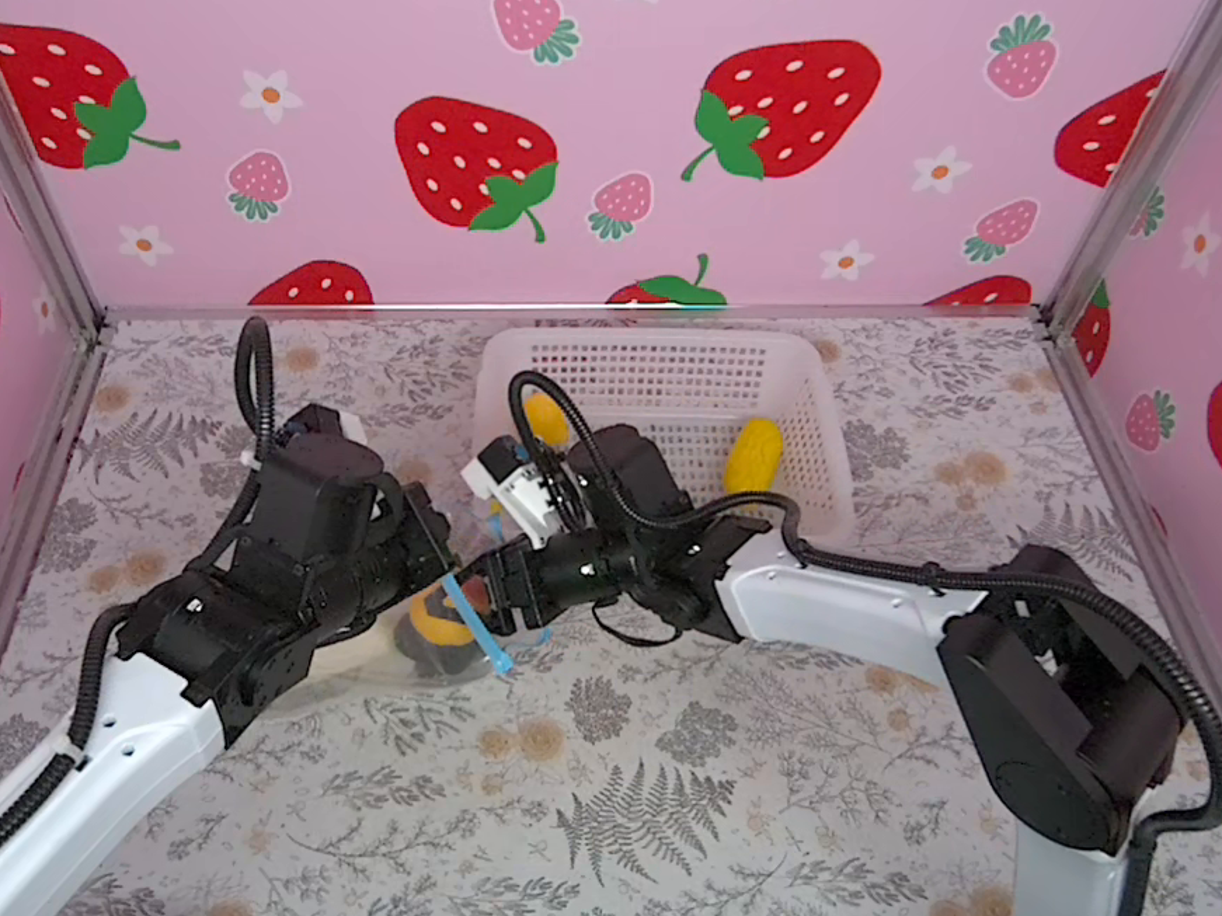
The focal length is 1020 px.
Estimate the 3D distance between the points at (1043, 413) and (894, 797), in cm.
50.8
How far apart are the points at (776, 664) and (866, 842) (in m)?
0.168
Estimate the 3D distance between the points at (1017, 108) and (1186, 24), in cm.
16.0
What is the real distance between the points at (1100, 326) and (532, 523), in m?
0.815
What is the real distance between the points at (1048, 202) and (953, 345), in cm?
18.7
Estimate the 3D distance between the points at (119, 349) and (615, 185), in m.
0.610
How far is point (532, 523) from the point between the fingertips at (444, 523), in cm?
7.1
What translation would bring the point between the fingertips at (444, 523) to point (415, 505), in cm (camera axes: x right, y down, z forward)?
-1.0, -2.4, -10.9
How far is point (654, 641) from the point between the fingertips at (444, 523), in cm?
18.7
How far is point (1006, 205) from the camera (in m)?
1.168
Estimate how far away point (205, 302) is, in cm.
127.8
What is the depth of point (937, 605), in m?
0.545
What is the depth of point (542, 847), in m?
0.848
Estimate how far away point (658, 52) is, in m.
1.022
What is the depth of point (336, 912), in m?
0.821
